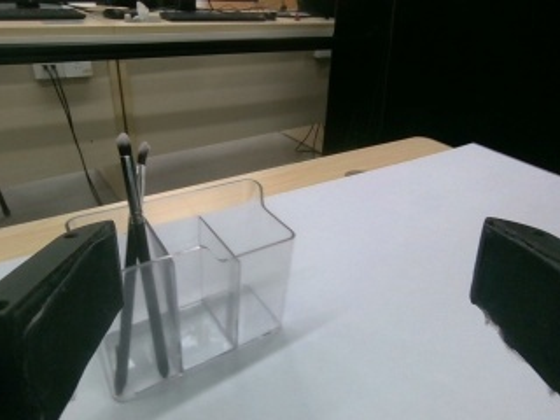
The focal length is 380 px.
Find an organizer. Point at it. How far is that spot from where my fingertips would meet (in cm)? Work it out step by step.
Where the fingertips would meet: at (292, 235), depth ≈ 11.4 cm
Organizer: at (216, 272), depth ≈ 22.2 cm
Ahead = object depth − fingertip depth = 22.2 − 11.4 = 10.8 cm
Right of the fingertips ≈ -3.5 cm
Down from the fingertips ≈ 2.9 cm
Distance = √(ahead² + right² + down²) = √(10.8² + (-3.5)² + 2.9²) = 11.7 cm
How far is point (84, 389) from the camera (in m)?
0.240
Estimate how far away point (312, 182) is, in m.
0.552
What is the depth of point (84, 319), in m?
0.074
